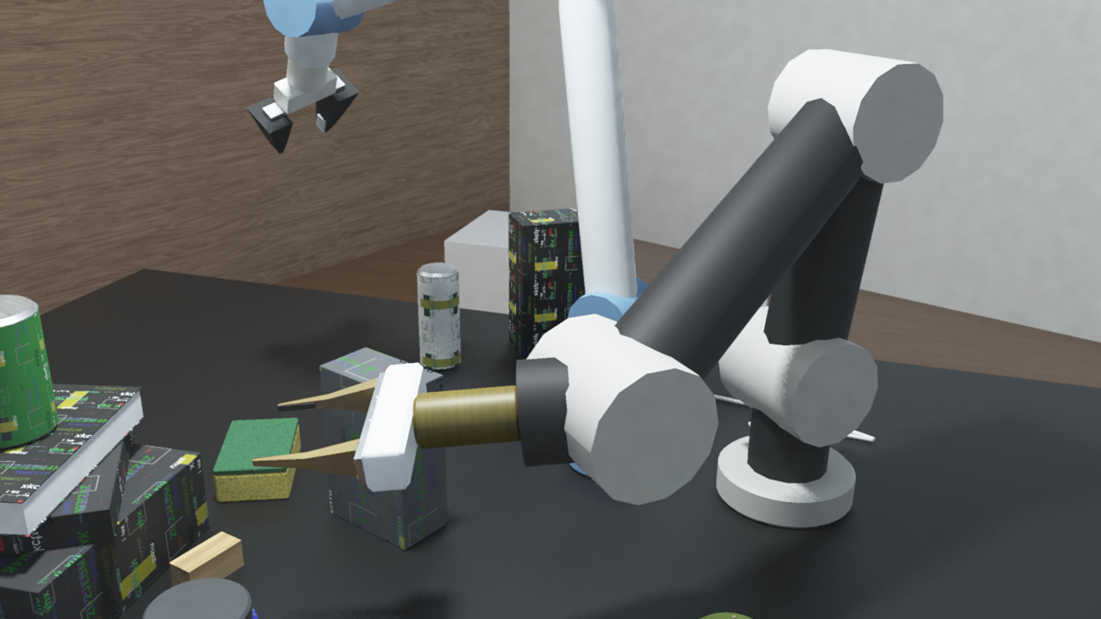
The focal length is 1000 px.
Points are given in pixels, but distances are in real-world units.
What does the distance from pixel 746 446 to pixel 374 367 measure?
398mm

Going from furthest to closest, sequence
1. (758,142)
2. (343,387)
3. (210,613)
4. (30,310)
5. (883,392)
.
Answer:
(758,142) → (883,392) → (343,387) → (30,310) → (210,613)

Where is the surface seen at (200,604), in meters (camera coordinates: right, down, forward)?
(-0.242, 0.204, 0.687)

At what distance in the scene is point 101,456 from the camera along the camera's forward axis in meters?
0.848

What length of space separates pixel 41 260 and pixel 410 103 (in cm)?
165.0

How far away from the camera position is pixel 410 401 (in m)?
0.736

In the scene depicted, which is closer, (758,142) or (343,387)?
(343,387)

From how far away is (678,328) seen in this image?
0.728 metres

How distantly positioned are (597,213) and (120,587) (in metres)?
0.534

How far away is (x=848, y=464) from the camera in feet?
3.311

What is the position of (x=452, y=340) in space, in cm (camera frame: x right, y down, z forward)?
(-12.6, 4.0, 128.4)

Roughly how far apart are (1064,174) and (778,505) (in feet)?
9.416

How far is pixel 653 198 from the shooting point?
14.294 feet

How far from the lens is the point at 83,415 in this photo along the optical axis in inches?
33.88

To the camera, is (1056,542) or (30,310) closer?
(30,310)

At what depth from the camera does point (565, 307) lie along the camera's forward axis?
4.368 feet

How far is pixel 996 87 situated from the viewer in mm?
3373
